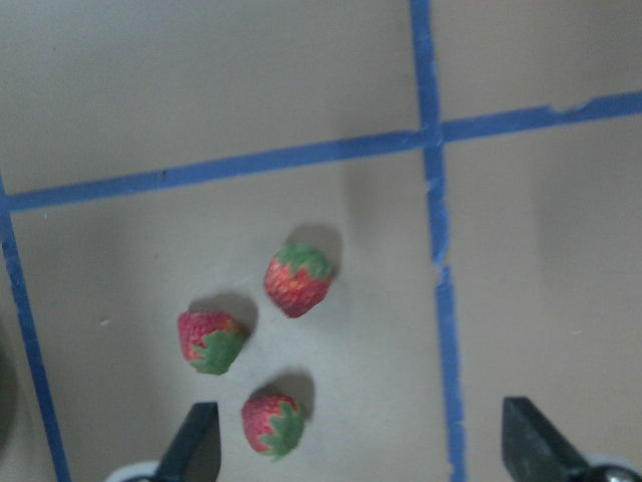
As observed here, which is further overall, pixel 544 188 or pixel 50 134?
pixel 50 134

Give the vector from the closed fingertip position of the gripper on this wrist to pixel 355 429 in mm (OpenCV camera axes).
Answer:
(6, 44, 94)

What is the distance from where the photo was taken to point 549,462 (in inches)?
4.54

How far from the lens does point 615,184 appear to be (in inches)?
8.48

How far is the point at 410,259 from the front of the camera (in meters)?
0.234

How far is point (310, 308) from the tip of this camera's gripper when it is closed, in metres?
0.072

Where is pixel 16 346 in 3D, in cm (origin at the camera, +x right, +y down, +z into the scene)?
(-18.0, 6.1, 27.3)

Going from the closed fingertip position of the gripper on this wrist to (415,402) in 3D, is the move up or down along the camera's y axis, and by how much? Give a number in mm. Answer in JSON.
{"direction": "down", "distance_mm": 27}

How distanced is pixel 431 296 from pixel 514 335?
4.5 cm

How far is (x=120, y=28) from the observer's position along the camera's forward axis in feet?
0.763

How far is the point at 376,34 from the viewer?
217 millimetres

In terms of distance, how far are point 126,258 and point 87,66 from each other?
101 mm

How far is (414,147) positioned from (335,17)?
0.071 metres

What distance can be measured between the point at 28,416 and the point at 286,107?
0.788ft

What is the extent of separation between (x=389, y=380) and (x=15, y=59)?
0.851 feet

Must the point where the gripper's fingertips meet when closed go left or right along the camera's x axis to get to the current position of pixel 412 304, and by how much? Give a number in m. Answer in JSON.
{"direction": "right", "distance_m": 0.034}

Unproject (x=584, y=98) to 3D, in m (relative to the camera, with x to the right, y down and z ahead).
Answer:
(0.119, -0.065, 0.211)

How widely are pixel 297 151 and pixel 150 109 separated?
0.079 m

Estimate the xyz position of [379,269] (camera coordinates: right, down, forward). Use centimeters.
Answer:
(2.9, 1.4, 23.7)

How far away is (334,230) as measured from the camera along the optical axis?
236 millimetres

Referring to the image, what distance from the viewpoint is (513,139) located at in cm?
21.8

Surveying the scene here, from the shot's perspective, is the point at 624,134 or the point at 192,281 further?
the point at 192,281

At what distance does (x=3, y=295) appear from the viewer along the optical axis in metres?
0.268

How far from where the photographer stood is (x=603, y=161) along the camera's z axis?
214 mm

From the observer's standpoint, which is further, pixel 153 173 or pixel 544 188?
pixel 153 173
